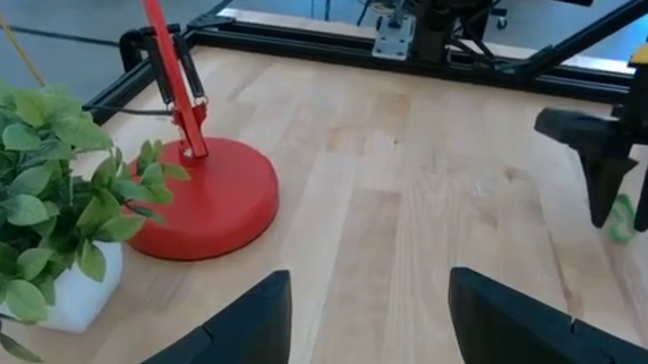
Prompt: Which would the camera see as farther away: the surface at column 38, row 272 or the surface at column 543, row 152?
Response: surface at column 543, row 152

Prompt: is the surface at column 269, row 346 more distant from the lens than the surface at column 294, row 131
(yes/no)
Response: no

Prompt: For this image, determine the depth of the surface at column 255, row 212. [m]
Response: 0.364

